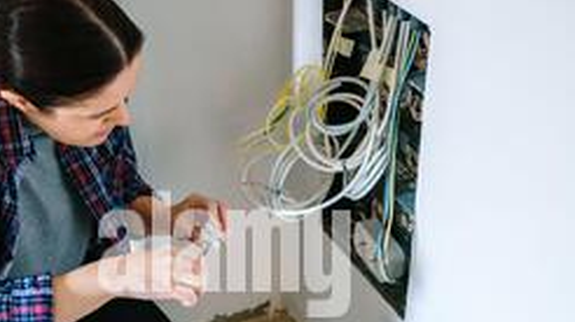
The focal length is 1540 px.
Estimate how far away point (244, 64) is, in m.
3.034
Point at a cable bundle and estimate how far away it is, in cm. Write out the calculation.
Pixel: (335, 138)
Opposite edges: (276, 215), (400, 17)
Apparent span = √((400 - 276)² + (215 - 17)²) = 234 px
Physical span ≈ 43.7 cm
Distance from the camera = focal length × physical span / apparent span = 1540 × 43.7 / 234 = 287.6 cm
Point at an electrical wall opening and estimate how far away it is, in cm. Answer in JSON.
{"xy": [375, 127], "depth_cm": 274.9}
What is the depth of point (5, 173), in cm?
261.9
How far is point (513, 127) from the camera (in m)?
2.401
